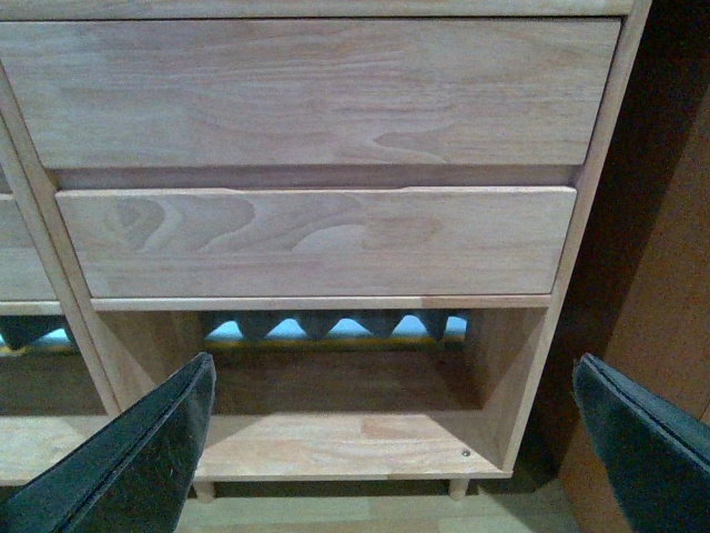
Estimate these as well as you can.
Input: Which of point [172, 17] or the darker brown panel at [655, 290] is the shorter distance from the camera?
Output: point [172, 17]
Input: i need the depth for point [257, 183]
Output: about 46.2 cm
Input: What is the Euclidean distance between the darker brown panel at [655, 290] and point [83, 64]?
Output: about 66.9 cm
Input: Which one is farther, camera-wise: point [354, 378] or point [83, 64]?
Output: point [354, 378]
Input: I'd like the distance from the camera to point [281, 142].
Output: about 43.2 cm
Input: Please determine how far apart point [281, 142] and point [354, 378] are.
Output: about 60.4 cm
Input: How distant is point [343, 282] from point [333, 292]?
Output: about 1.9 cm
